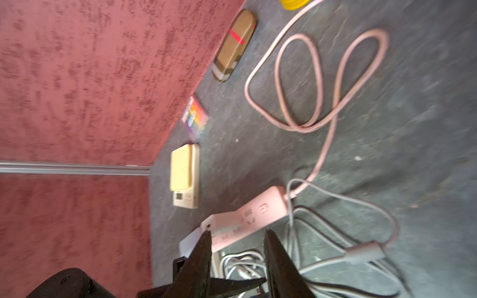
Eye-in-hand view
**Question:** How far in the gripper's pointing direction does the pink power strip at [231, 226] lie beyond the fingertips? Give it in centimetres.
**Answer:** Depth-wise, along the approach, the pink power strip at [231, 226] lies in front of the fingers by 14.0cm.

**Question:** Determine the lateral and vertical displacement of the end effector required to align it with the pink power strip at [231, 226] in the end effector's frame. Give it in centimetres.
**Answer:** The alignment correction needed for the pink power strip at [231, 226] in the end effector's frame is 0.9cm left and 15.8cm down.

